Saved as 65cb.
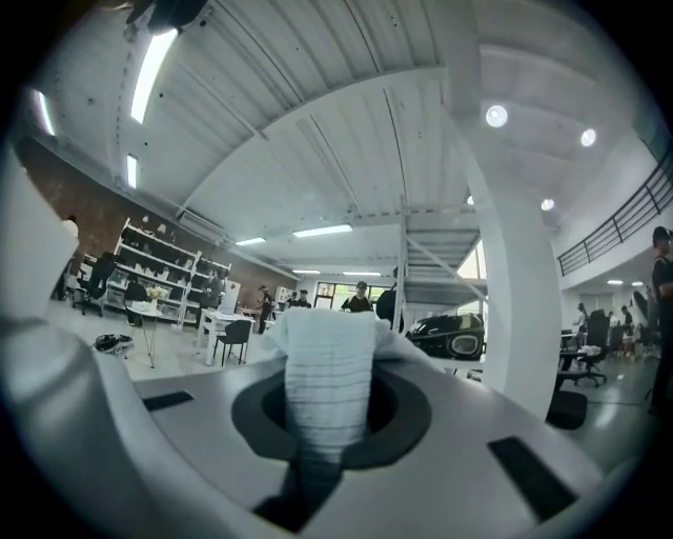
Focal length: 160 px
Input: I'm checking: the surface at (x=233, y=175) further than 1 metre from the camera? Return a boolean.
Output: True
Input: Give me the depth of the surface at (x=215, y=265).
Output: Approximately 3.78 metres
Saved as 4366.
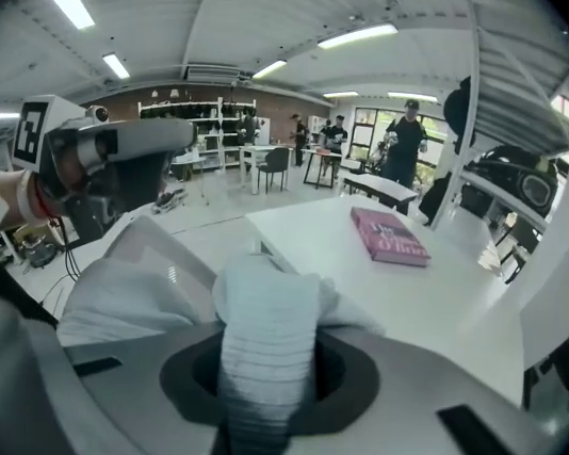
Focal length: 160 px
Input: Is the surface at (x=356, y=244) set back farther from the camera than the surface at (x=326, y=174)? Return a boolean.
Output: False
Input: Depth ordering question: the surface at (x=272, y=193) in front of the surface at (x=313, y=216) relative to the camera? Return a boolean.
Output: False
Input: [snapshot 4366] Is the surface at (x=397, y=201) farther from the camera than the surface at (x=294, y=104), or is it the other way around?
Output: The surface at (x=294, y=104)
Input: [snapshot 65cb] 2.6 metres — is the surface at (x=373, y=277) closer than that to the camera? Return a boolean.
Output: False
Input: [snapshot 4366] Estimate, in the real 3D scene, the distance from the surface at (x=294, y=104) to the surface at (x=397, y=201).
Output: Approximately 5.10 metres
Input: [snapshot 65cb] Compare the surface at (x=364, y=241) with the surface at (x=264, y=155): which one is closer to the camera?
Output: The surface at (x=264, y=155)
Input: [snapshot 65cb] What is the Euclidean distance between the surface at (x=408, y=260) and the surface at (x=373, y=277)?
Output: Approximately 3.35 metres
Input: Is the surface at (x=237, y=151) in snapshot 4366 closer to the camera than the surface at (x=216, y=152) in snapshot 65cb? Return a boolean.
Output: False
